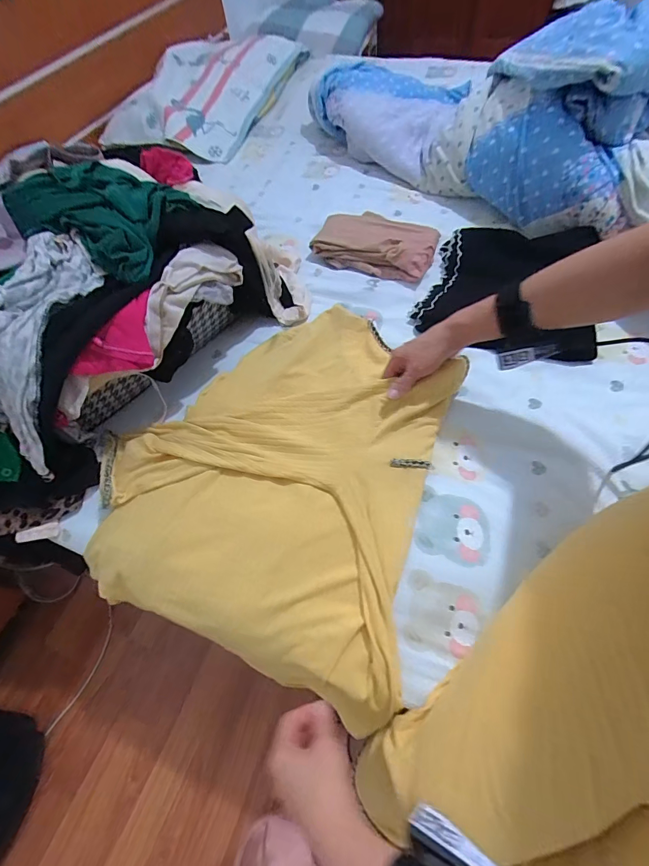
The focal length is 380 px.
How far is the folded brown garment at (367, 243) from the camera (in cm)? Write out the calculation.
Endpoints: (316, 234), (433, 260)
Actual size ≈ 24.5 cm
Apparent size = √((433 - 316)² + (260 - 234)²) = 120 px
Distance = focal length × actual size / apparent size = 380 × 24.5 / 120 = 77.6 cm
